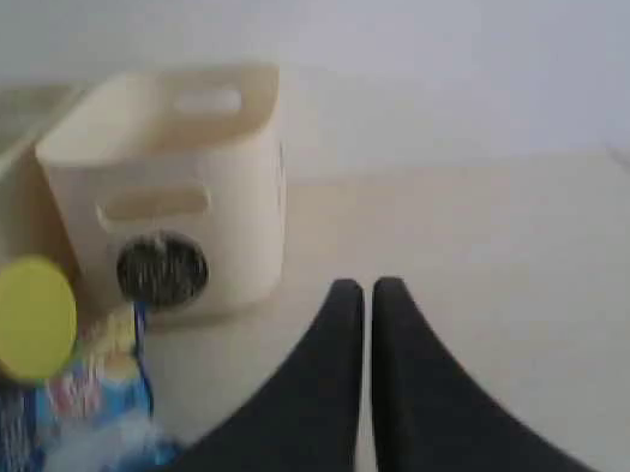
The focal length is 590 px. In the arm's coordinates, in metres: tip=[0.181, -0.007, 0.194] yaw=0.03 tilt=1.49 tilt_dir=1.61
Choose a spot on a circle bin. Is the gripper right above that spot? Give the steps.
Circle bin: pixel (173, 187)
Where the gripper would land: below the image
Gap right in the image ≈ -0.146 m
Gap up in the image ≈ 0.277 m
Image right, in the arm's axes = (cos(yaw), sin(yaw)) = (cos(0.03), sin(0.03)) = (1.000, 0.030)
Image up, in the arm's axes = (-sin(yaw), cos(yaw)) = (-0.030, 1.000)
Move = gap right × image right + gap up × image up = -0.146 × (1.000, 0.030) + 0.277 × (-0.030, 1.000) = (-0.154, 0.273) m
Goal = tip + move = (0.181, -0.007) + (-0.154, 0.273) = (0.027, 0.266) m
Length of the move = √((-0.154)² + 0.273²) = 0.313 m
Lined up (within 0.02 m)? 0.313 ≥ 0.02, so no
